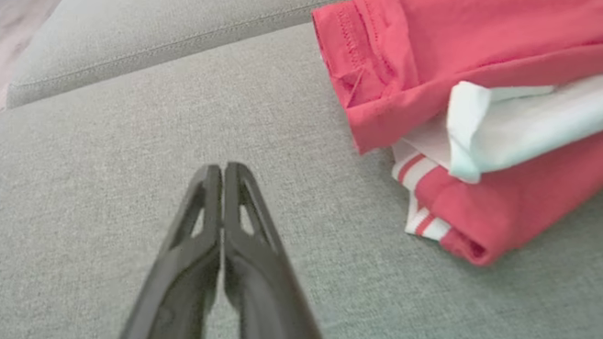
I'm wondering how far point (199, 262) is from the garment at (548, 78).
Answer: About 161 mm.
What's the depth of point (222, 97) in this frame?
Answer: Approximately 303 mm.
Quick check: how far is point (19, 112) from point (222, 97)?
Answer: Roughly 204 mm in a straight line.
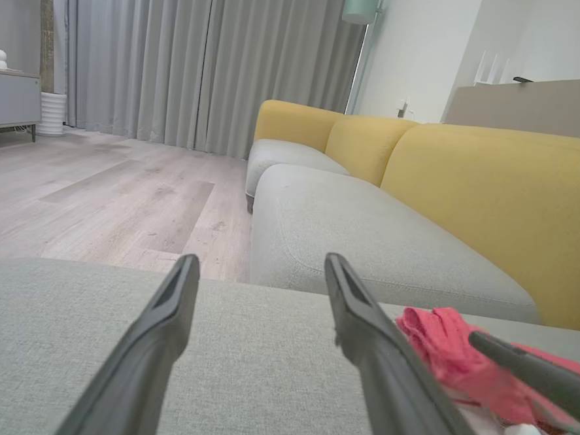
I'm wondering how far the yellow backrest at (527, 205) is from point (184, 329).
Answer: About 951 mm.
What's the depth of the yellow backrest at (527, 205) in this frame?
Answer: Approximately 816 mm.
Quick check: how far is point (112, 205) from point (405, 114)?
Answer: Roughly 1889 mm in a straight line.
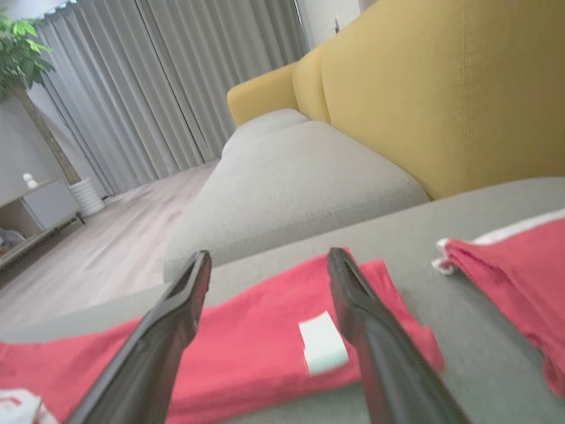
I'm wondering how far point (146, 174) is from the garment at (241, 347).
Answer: About 3862 mm.
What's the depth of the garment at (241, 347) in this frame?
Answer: Approximately 216 mm.
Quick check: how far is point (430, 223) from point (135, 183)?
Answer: Roughly 3927 mm in a straight line.
